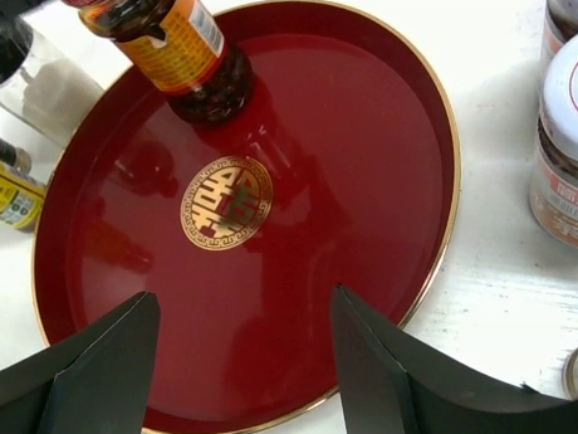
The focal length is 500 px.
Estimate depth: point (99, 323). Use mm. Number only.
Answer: 111
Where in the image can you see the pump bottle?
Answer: can't see any pump bottle
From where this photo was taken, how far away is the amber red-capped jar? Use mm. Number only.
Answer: 298
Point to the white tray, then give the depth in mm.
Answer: white tray not visible
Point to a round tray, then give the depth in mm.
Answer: (358, 181), 303 mm
